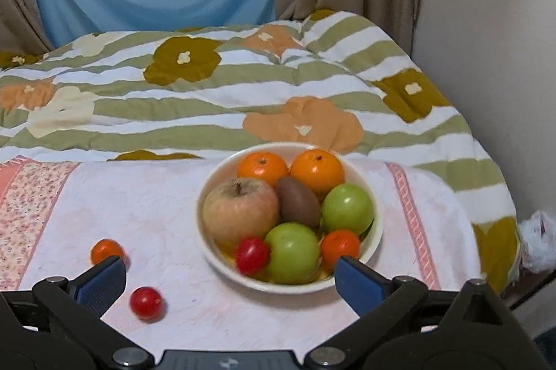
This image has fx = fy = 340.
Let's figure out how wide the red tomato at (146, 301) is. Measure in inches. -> approximately 1.3in
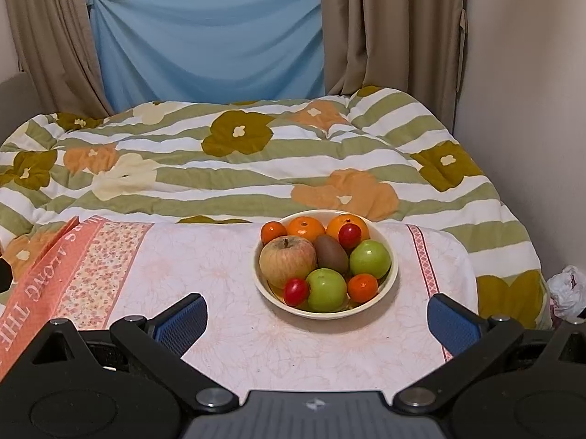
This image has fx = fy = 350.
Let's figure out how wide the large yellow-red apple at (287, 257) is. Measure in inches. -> approximately 2.8in
